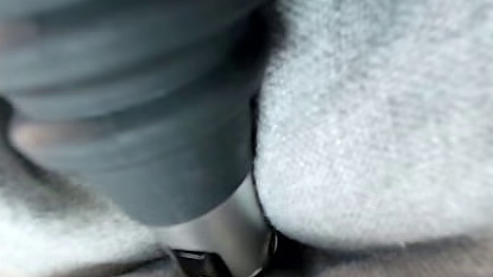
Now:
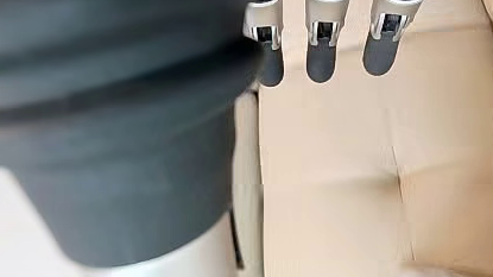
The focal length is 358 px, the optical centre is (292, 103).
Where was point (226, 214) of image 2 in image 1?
on the gripper
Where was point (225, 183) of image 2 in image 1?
on the gripper
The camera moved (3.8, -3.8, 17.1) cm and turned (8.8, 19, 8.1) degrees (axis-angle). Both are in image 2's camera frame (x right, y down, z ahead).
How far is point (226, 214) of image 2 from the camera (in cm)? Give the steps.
Match in image 1: it moves with the camera, so can't triangulate
Depth by eye: about 7.1 cm
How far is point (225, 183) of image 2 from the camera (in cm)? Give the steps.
Match in image 1: it moves with the camera, so can't triangulate
Depth by eye: about 6.9 cm
